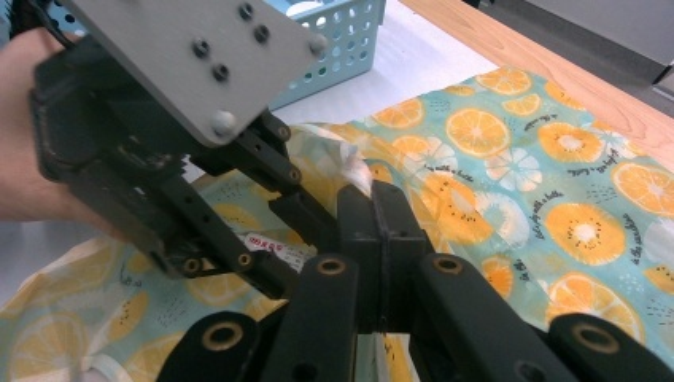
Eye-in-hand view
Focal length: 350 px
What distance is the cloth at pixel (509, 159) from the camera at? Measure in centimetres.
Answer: ~26.9 cm
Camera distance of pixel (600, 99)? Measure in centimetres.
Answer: ~34.4 cm
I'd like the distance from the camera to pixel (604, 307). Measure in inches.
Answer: ~8.0 in
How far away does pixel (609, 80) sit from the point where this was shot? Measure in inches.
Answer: ~51.7 in
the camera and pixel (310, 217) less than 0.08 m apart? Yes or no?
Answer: no
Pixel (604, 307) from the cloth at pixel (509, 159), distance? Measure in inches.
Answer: ~4.6 in
